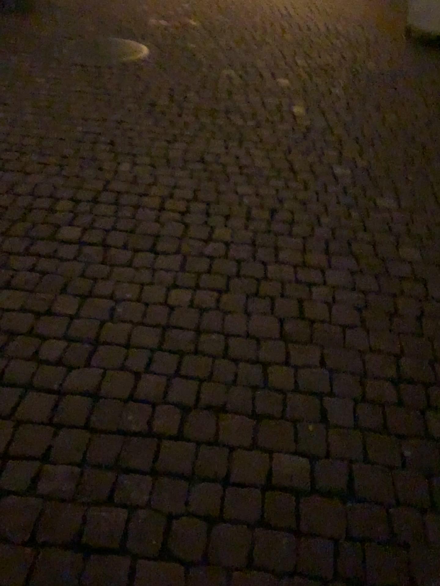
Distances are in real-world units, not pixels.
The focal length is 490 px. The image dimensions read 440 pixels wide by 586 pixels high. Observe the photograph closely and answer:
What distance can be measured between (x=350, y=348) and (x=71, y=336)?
3.17 ft

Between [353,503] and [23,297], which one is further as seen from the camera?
[23,297]

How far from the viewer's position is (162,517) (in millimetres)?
1238

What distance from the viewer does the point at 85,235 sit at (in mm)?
2092

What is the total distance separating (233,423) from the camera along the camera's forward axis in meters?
1.44

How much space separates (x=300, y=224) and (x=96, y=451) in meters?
1.33

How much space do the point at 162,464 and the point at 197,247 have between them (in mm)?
966

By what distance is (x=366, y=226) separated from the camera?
227 centimetres

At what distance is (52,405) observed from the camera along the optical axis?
57.4 inches

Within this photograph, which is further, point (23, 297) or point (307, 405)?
point (23, 297)

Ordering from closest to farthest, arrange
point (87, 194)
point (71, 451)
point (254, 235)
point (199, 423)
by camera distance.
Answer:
1. point (71, 451)
2. point (199, 423)
3. point (254, 235)
4. point (87, 194)

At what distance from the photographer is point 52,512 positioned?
3.99ft

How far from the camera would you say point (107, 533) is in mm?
1195

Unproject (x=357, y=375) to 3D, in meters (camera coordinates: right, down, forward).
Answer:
(0.46, 0.29, 1.62)

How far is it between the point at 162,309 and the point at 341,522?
36.0 inches

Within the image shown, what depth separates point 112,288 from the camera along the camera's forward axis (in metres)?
1.85

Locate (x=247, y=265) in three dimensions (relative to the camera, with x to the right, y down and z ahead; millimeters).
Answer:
(114, -85, 1960)

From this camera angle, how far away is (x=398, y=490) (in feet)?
4.28

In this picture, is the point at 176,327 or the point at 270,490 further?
the point at 176,327

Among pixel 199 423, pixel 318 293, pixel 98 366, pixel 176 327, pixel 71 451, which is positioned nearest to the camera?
pixel 71 451

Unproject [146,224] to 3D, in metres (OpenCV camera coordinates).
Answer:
(-0.32, -0.28, 2.16)

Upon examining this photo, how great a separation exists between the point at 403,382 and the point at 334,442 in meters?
0.40

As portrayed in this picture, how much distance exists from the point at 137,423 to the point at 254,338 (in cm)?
50
